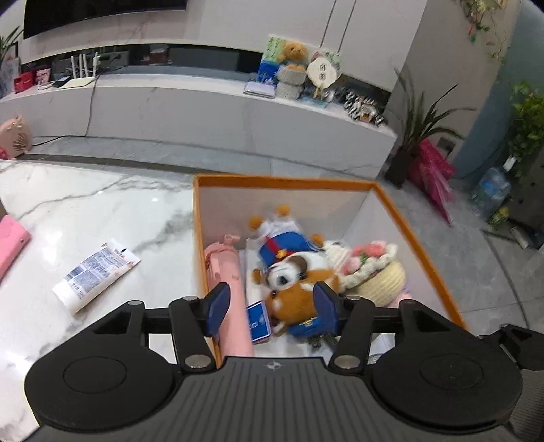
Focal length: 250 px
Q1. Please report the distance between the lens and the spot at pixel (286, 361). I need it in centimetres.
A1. 6.1 cm

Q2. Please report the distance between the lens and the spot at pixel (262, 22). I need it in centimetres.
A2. 93.3 cm

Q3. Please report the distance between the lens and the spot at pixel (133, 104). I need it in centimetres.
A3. 96.9 cm

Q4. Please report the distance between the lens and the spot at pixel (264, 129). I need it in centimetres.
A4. 113.2 cm

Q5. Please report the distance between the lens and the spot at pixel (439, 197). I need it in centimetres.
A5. 125.6 cm

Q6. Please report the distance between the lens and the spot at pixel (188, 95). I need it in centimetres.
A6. 98.0 cm

